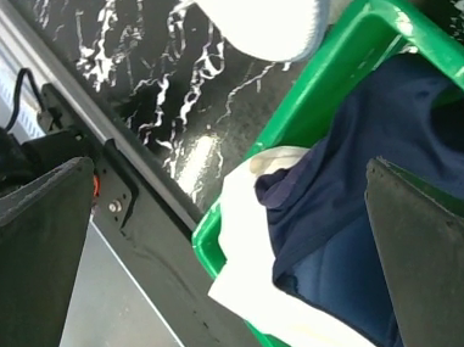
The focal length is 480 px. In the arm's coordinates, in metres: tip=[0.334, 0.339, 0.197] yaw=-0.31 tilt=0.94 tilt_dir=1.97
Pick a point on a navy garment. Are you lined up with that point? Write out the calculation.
Navy garment: pixel (391, 118)
Where the gripper would land if lowered straight down: (404, 99)
Offset right in the picture ≈ -0.006 m
Offset up in the picture ≈ -0.011 m
Picture right, in the arm's axes = (cos(yaw), sin(yaw)) = (cos(-0.31), sin(-0.31)) = (0.952, -0.305)
Picture up, in the arm's axes = (-sin(yaw), cos(yaw)) = (0.305, 0.952)
Move = offset right × picture right + offset up × picture up = -0.006 × (0.952, -0.305) + (-0.011) × (0.305, 0.952) = (-0.009, -0.009) m
Target = tip + move = (0.334, 0.339) + (-0.009, -0.009) = (0.325, 0.330) m
Distance to move = √((-0.009)² + (-0.009)²) = 0.013 m
Lined up (within 0.02 m)? 0.013 < 0.02, so yes
